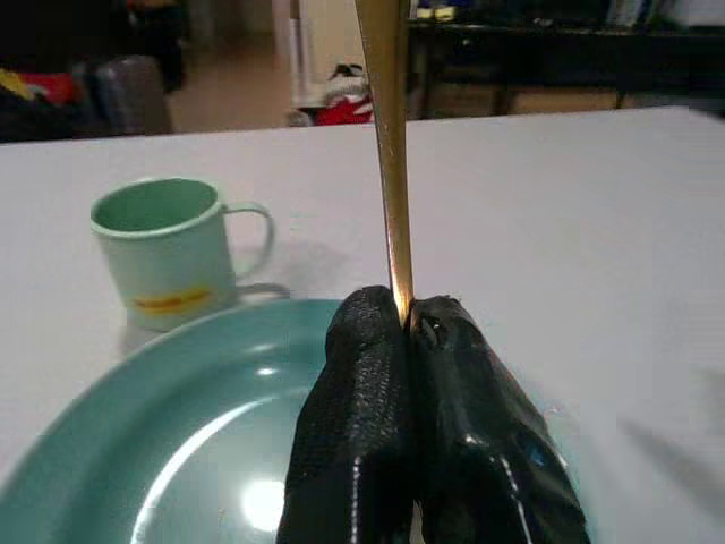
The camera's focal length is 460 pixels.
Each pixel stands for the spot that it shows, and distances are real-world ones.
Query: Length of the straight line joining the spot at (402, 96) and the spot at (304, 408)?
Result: approximately 6.0 cm
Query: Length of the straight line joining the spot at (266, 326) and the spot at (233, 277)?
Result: approximately 6.7 cm
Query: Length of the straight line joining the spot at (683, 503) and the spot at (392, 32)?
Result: approximately 24.0 cm
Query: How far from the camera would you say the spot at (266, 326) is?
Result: approximately 25.8 cm
